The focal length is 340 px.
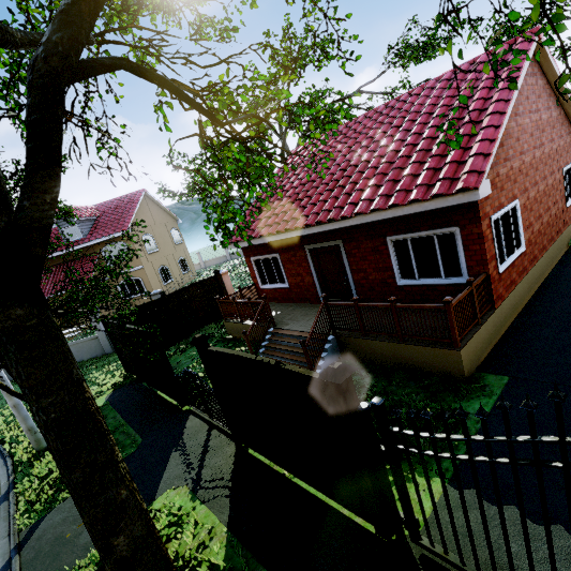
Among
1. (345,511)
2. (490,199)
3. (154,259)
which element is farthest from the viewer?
(154,259)

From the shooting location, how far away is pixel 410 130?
33.2 feet

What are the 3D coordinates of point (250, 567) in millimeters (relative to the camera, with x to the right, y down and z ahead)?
(-487, 3995, 4819)

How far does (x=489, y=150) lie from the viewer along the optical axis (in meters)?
7.05

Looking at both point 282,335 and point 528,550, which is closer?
point 528,550

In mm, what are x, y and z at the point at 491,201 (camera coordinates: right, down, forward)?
(4791, -1940, 7708)

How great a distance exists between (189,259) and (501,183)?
33581mm

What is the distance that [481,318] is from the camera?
25.0ft

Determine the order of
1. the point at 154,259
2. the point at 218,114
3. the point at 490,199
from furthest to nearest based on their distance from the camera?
the point at 154,259 > the point at 490,199 > the point at 218,114

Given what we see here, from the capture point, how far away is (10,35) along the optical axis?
3314mm

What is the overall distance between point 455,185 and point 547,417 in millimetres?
4664

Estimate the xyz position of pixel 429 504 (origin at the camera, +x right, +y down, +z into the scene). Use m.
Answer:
(2.07, 3.13, 4.73)

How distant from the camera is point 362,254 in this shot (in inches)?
402

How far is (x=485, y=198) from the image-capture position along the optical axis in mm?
7524

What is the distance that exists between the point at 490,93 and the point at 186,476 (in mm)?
11451

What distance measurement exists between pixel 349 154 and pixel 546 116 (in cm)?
630

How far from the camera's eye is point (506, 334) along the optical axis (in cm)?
799

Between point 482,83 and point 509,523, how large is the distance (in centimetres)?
994

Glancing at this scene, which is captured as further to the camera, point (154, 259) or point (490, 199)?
point (154, 259)

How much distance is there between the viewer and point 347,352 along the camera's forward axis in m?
9.30

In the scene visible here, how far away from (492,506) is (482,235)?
5.37 metres

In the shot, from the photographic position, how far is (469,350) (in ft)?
22.7

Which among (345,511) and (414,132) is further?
(414,132)
